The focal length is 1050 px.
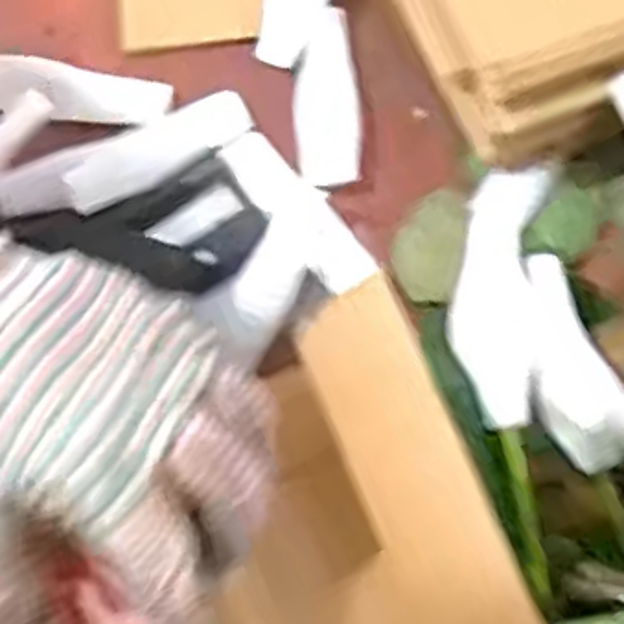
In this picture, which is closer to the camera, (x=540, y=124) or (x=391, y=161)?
(x=540, y=124)

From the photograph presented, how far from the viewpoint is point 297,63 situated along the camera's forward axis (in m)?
0.46

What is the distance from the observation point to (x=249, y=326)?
17.10 inches

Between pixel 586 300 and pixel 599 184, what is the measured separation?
0.06 metres

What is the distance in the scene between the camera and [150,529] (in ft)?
0.94

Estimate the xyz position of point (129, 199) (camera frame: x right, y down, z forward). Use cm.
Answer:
(-7.8, -4.8, 44.4)

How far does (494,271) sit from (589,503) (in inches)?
3.76

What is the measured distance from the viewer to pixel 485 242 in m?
0.43

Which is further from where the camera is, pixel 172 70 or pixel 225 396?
pixel 172 70

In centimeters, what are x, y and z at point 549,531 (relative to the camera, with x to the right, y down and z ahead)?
(9.1, 8.3, 41.8)

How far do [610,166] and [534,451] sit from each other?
136mm

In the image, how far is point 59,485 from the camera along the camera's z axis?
28.0 cm

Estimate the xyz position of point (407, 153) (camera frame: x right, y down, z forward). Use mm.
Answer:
(44, -72, 476)

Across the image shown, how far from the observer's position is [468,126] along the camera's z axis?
427 millimetres

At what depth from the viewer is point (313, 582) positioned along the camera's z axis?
1.175 feet

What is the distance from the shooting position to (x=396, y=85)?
18.85 inches

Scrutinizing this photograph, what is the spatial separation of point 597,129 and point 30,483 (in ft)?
0.93

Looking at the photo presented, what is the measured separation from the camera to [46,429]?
283mm

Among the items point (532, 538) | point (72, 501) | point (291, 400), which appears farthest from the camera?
point (532, 538)

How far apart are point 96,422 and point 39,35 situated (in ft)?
0.82

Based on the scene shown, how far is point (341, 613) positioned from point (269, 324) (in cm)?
12.6

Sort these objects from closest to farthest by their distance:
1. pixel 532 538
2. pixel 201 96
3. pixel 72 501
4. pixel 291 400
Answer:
pixel 72 501 → pixel 291 400 → pixel 532 538 → pixel 201 96
